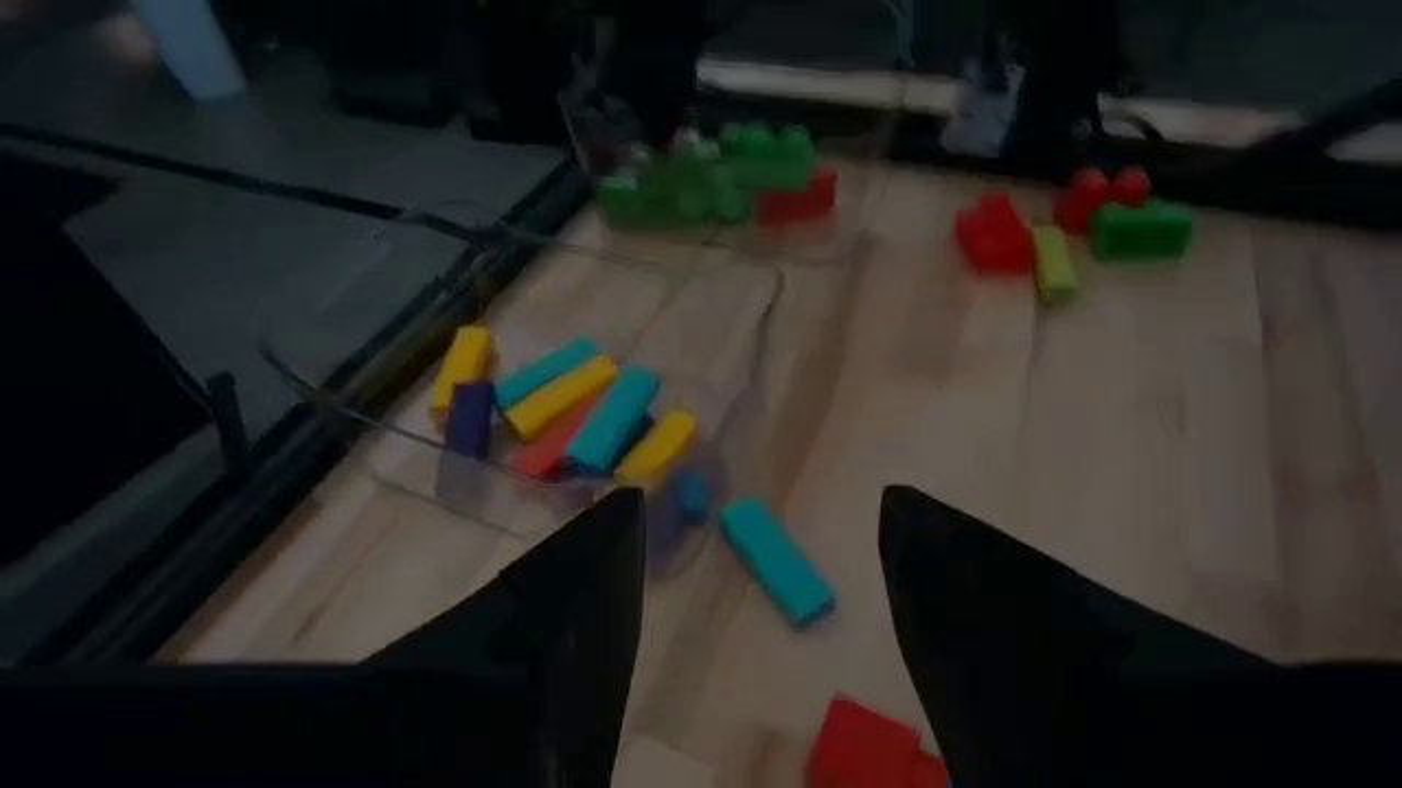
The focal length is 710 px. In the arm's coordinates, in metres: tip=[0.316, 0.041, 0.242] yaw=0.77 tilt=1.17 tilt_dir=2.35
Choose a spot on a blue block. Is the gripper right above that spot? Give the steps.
Blue block: pixel (800, 592)
Spot straight below the gripper: below the image
Offset right in the image: about 0.026 m
Offset up in the image: about 0.125 m
Image right, in the arm's axes = (cos(yaw), sin(yaw)) = (cos(0.77), sin(0.77)) = (0.718, 0.696)
Image up, in the arm's axes = (-sin(yaw), cos(yaw)) = (-0.696, 0.718)
Move = offset right * image right + offset up * image up = 0.026 * (0.718, 0.696) + 0.125 * (-0.696, 0.718) = (-0.068, 0.108) m
Target = tip + move = (0.316, 0.041) + (-0.068, 0.108) = (0.248, 0.149) m
Length of the move = sqrt((-0.068)^2 + 0.108^2) = 0.128 m
Lined up (within 0.02 m)? 0.128 >= 0.02, so no
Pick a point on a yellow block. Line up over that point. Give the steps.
Yellow block: pixel (577, 384)
Spot straight below the gripper: below the image
Offset right in the image: about -0.102 m
Offset up in the image: about 0.273 m
Image right, in the arm's axes = (cos(yaw), sin(yaw)) = (cos(0.77), sin(0.77)) = (0.718, 0.696)
Image up, in the arm's axes = (-sin(yaw), cos(yaw)) = (-0.696, 0.718)
Move = offset right * image right + offset up * image up = -0.102 * (0.718, 0.696) + 0.273 * (-0.696, 0.718) = (-0.263, 0.125) m
Target = tip + move = (0.316, 0.041) + (-0.263, 0.125) = (0.053, 0.166) m
Length of the move = sqrt((-0.263)^2 + 0.125^2) = 0.291 m
Lined up already (within 0.02 m)? 0.291 >= 0.02, so no
